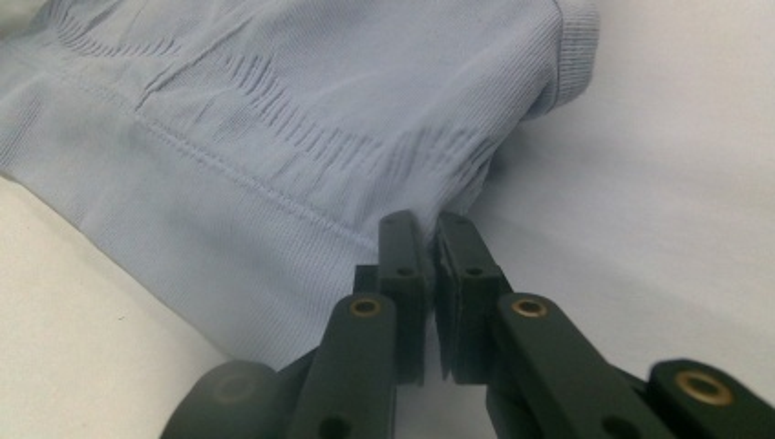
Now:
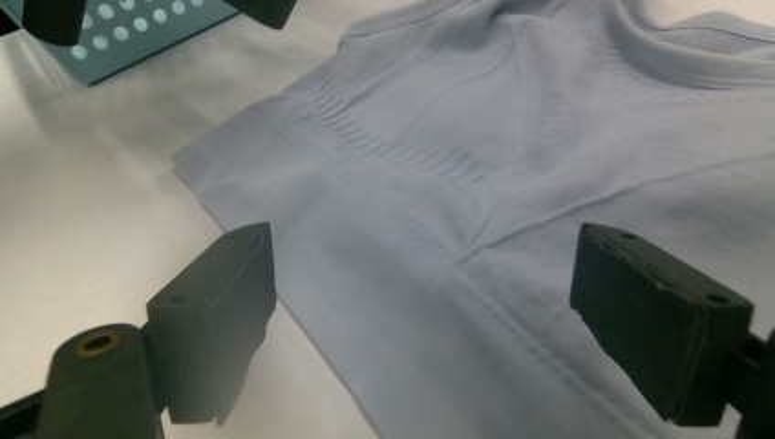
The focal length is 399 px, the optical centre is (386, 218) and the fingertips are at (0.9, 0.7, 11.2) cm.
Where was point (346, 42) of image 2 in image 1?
out of view
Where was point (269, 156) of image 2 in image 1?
[11, 82]
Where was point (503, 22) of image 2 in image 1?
out of view
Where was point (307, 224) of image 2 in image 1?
[43, 125]
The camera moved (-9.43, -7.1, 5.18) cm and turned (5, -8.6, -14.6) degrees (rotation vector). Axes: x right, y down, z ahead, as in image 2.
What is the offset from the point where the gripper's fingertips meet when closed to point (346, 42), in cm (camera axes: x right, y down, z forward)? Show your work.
Match in image 1: out of view, so can't triangulate
Depth ≈ 26.2 cm
Right of the camera = (x - centre x) * depth / focal length = (346 - 386) * 26.2 / 399 = -2.6 cm
Down from the camera = (y - centre y) * depth / focal length = (42 - 218) * 26.2 / 399 = -11.6 cm
Offset = (right, down, depth) - fingertips = (-2.6, -11.6, 26.2) - (0.9, 0.7, 11.2) = (-3.5, -12.3, 15.0) cm
Would the fingertips close on that exact spot? no
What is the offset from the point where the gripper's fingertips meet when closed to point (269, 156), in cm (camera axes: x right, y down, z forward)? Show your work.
Match in image 1: (11, 82)
Lens distortion: small
With the camera's turn undone = (11, 82) rotated by (-5, 8.6, 14.6) degrees = (153, 62)
Disparity in x = 153 - 269 = -116 px
Pixels from centre = 153 - 386 = -233 px
Depth = (focal length * move right - pixels from centre * move ahead) / disparity = (399 * (-9.43) - (-233) * 5.18) / (-116) = (-3762.57 - (-1206.94)) / (-116) = -2555.63 / (-116) = 22.0 cm
Right of the camera = (x - centre x) * depth / focal length = (269 - 386) * 22.0 / 399 = -6.5 cm
Down from the camera = (y - centre y) * depth / focal length = (156 - 218) * 22.0 / 399 = -3.4 cm
Offset = (right, down, depth) - fingertips = (-6.5, -3.4, 22.0) - (0.9, 0.7, 11.2) = (-7.4, -4.1, 10.8) cm
Would the fingertips close on that exact spot? no
